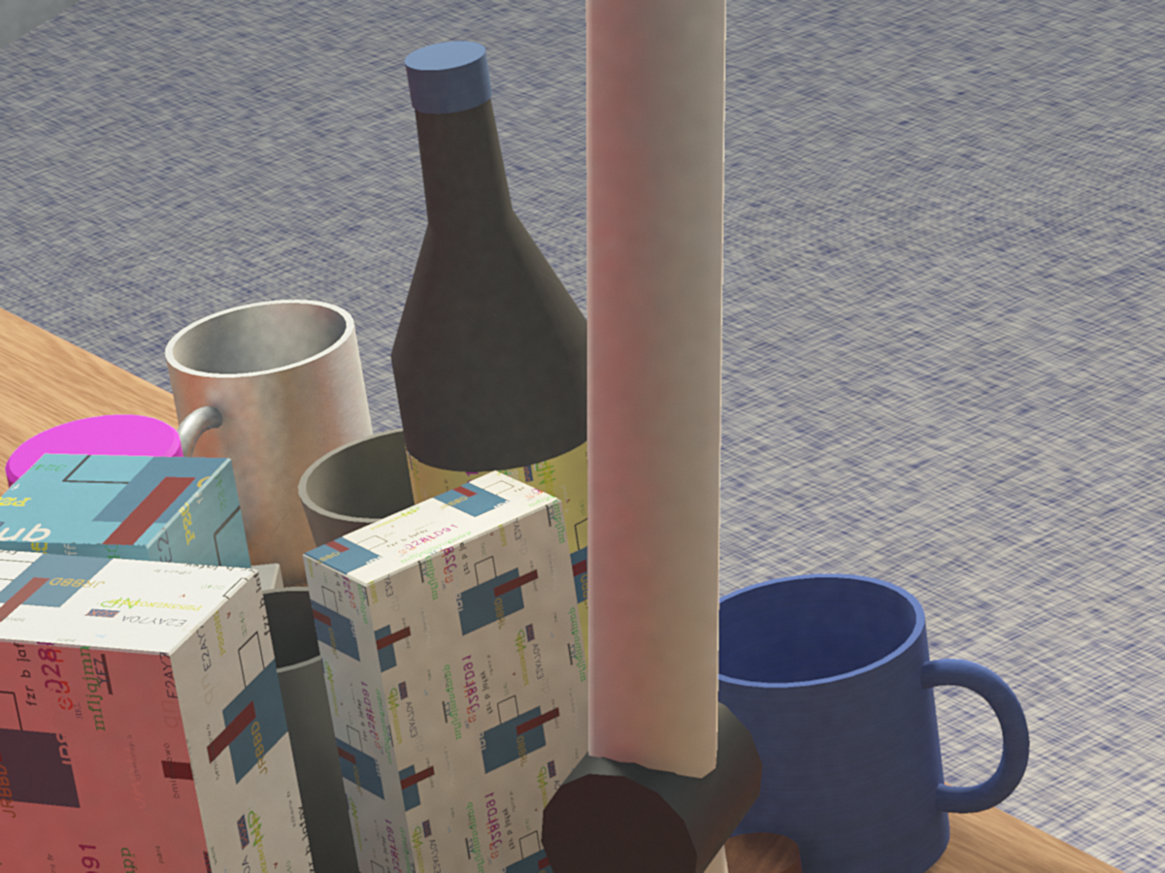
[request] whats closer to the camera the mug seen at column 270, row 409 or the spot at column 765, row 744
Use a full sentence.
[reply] Of the mug seen at column 270, row 409 and the spot at column 765, row 744, the one in front from the camera's view is the spot at column 765, row 744.
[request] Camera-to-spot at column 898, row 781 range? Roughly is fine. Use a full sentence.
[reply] The depth of the spot at column 898, row 781 is 1.6 meters.
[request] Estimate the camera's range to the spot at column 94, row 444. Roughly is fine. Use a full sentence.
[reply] The spot at column 94, row 444 sits 1.8 meters from the camera.
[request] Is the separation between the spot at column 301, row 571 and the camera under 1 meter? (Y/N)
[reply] N
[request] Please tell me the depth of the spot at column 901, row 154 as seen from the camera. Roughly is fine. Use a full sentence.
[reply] The spot at column 901, row 154 appears at a camera distance of 4.7 meters.
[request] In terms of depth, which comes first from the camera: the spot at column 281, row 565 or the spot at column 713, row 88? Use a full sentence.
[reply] When the spot at column 281, row 565 and the spot at column 713, row 88 are compared by distance to the camera, the closer is the spot at column 713, row 88.
